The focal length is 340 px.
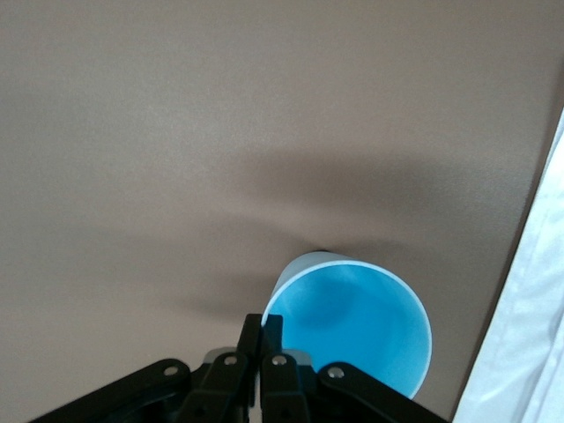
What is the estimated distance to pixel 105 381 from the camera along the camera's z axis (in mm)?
245

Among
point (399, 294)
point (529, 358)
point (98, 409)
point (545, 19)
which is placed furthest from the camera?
point (529, 358)

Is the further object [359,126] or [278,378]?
[359,126]

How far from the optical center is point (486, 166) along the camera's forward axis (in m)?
0.214

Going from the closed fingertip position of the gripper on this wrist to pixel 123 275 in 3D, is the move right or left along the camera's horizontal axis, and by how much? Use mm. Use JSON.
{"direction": "left", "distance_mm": 99}

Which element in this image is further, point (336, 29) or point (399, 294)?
point (336, 29)

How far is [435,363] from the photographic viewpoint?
0.236 m

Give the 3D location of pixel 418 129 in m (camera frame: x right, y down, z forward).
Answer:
(0.083, -0.053, 0.211)

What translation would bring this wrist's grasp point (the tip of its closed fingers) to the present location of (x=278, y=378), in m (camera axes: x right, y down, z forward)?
(0.008, -0.011, -0.058)

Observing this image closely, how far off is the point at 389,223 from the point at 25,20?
0.844 ft

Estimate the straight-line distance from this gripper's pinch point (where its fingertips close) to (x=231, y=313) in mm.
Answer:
75

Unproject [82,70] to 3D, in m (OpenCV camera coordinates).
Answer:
(-0.126, -0.090, 0.211)

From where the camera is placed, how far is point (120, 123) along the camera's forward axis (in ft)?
0.707

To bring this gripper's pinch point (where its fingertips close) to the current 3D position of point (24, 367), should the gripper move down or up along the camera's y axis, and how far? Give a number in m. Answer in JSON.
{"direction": "down", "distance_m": 0.048}

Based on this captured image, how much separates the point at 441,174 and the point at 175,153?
16.9 centimetres

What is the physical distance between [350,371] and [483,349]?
0.565ft

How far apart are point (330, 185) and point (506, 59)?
0.422ft

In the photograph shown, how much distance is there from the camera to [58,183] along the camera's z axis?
0.730ft

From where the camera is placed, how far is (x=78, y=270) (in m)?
0.232

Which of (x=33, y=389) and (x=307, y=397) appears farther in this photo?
(x=33, y=389)

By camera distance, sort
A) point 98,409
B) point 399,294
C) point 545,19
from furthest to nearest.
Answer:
point 545,19 > point 399,294 > point 98,409

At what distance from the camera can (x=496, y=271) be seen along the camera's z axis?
8.83 inches

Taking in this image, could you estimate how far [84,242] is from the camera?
229 millimetres

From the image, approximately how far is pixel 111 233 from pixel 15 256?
2.78 inches

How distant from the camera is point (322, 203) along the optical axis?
220 mm

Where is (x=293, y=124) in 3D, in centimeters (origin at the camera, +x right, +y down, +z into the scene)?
(0.6, -5.6, 21.3)

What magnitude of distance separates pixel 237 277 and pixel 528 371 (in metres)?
0.210
